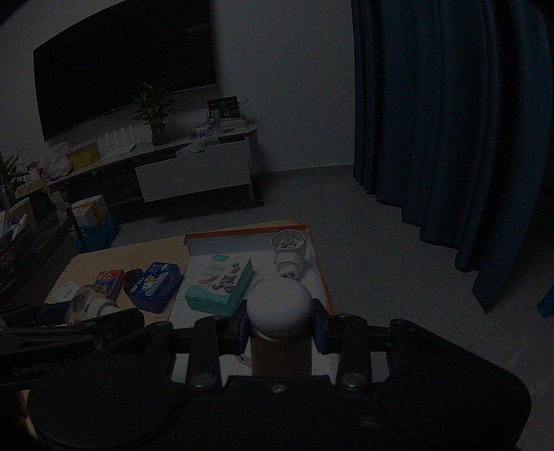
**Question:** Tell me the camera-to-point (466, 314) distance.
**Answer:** 0.72 meters

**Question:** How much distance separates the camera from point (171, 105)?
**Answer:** 1.34 meters

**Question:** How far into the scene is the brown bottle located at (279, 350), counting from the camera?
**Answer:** 0.11 meters

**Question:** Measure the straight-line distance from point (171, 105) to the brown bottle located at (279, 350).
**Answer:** 1.66 meters

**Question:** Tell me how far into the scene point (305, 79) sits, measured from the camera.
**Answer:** 1.43 meters

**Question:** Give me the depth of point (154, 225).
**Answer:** 1.43 meters

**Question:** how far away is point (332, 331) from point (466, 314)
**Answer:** 0.93 meters

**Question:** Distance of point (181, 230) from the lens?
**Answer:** 1.35 meters

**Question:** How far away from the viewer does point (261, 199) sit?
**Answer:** 1.50 meters

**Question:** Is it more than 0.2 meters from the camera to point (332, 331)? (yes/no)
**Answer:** No

